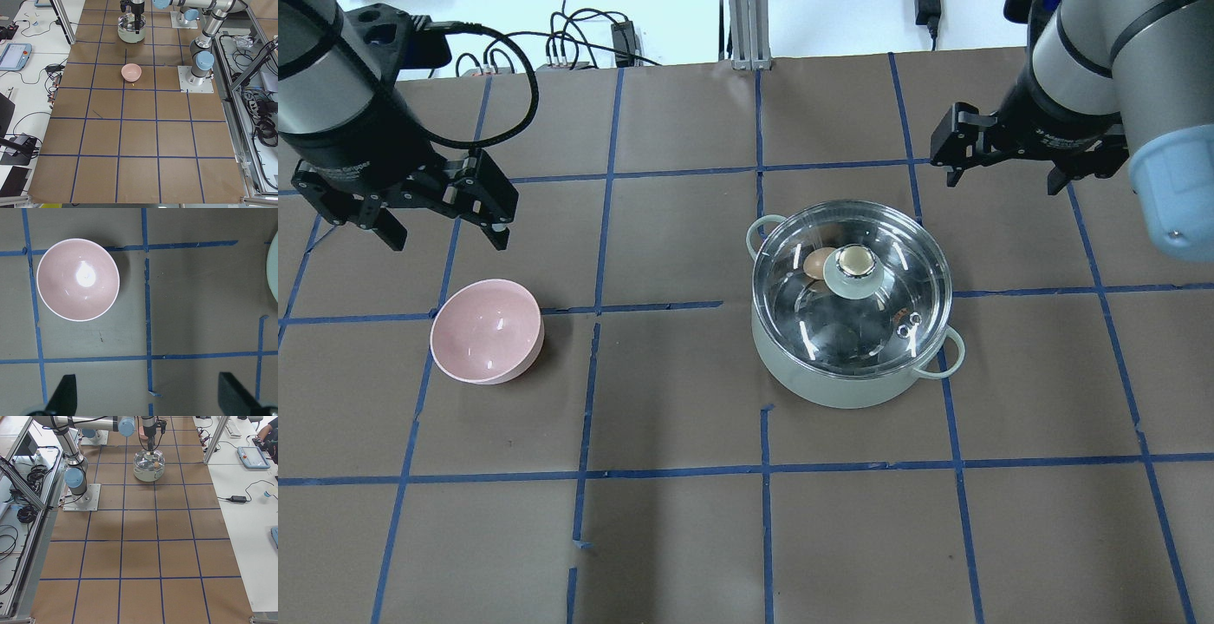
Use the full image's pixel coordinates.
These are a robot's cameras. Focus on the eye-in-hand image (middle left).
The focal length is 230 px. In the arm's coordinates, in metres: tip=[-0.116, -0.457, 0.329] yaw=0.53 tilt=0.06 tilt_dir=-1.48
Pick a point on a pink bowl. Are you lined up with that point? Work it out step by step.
Pink bowl: pixel (78, 280)
Where the gripper would land: (137, 297)
Gap right in the picture: about -0.122 m
Gap up in the picture: about 0.039 m
Picture right, in the arm's axes = (cos(yaw), sin(yaw)) = (cos(0.53), sin(0.53)) = (0.863, 0.506)
Picture up, in the arm's axes = (-sin(yaw), cos(yaw)) = (-0.506, 0.863)
Move = gap right * picture right + gap up * picture up = -0.122 * (0.863, 0.506) + 0.039 * (-0.506, 0.863) = (-0.125, -0.028) m
Goal = tip + move = (-0.116, -0.457) + (-0.125, -0.028) = (-0.241, -0.485) m
Distance to move = sqrt((-0.125)^2 + (-0.028)^2) = 0.128 m
Lined up (within 0.02 m)? 0.128 >= 0.02, so no
